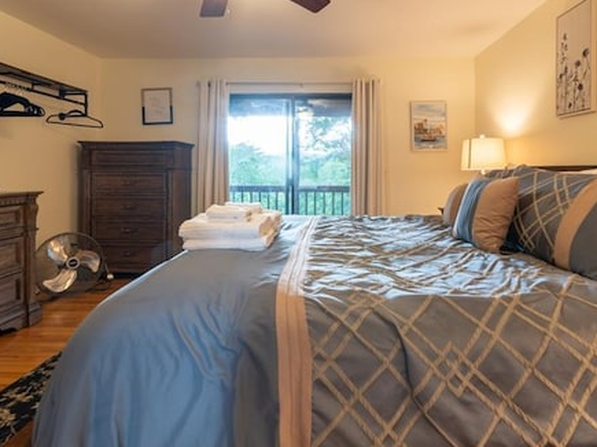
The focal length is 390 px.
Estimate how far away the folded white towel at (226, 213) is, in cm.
166.0
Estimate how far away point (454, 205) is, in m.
2.283
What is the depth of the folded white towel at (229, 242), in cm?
154.7
